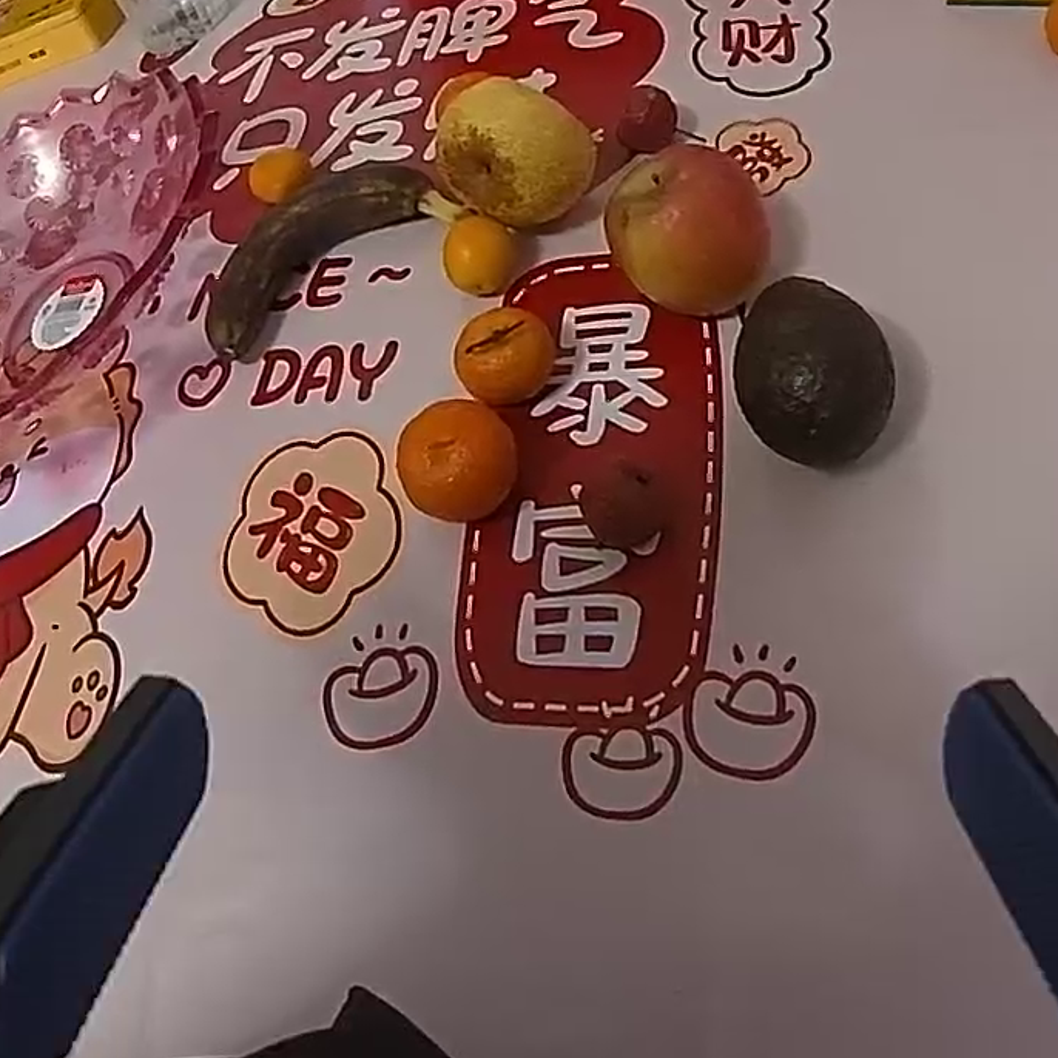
Q: If I want to set a napkin beside the apple near x=688, y=222 on the side facing the rough yellow fruit near x=515, y=153, which side of the apple near x=688, y=222 is that in the image, left or right?
A: left
Q: To tow the rough yellow fruit near x=515, y=153 over to the apple near x=688, y=222, which way should the robot drag it, right or left?
A: right
